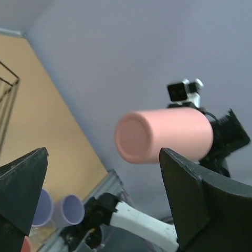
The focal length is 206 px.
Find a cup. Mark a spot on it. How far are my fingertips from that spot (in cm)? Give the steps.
Where the fingertips would meet: at (103, 151), depth ≈ 14.9 cm
Cup: at (162, 134), depth ≈ 25.2 cm
Forward = object depth - fingertip depth = 25.2 - 14.9 = 10.3 cm
Right of the fingertips ≈ 6.9 cm
Down from the fingertips ≈ -0.9 cm
Straight-line distance = sqrt(forward^2 + right^2 + down^2) = sqrt(10.3^2 + 6.9^2 + (-0.9)^2) = 12.4 cm
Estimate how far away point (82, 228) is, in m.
0.644
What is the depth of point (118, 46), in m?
0.789
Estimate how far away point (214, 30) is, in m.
0.642
